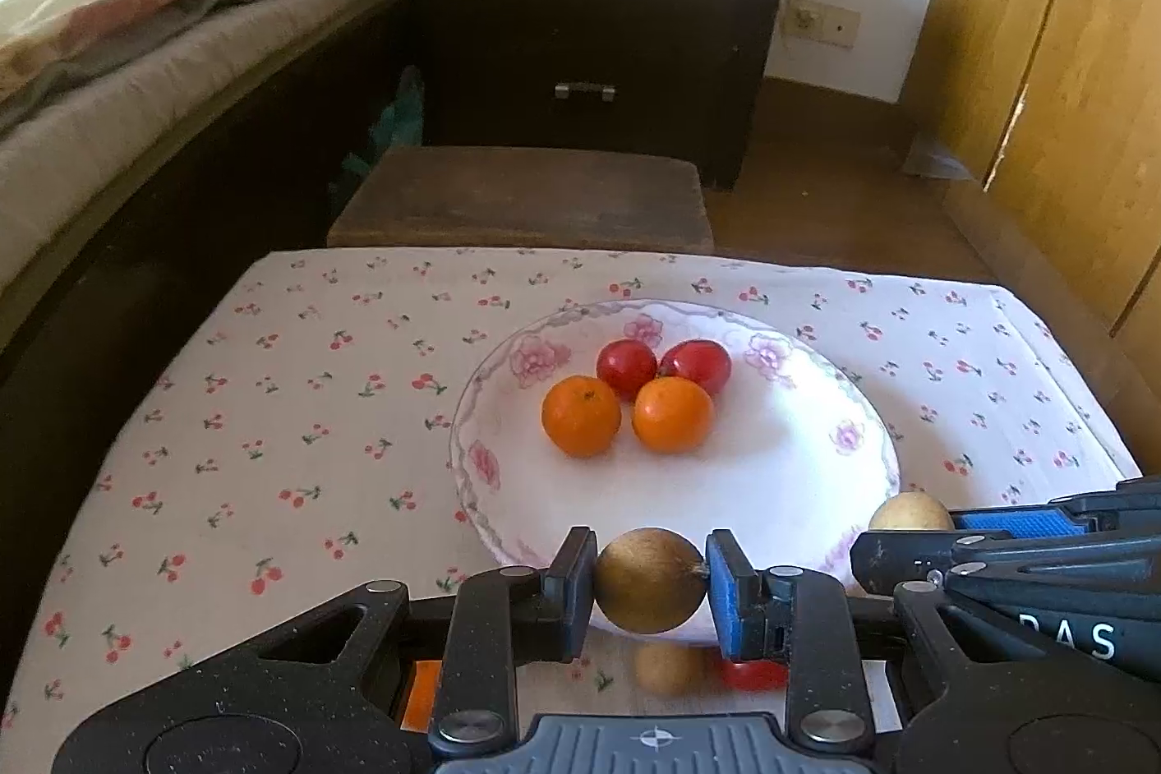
Moving sideways, through which edge could the cherry-print cloth at x=280, y=472 leave the frame only after the longer trip: left or right?
A: right
B: left
Answer: A
Sliding the white flowered plate at x=796, y=464 straight sideways out of the frame, which way is the shorter trip, right or left?
A: left
B: right
Answer: B
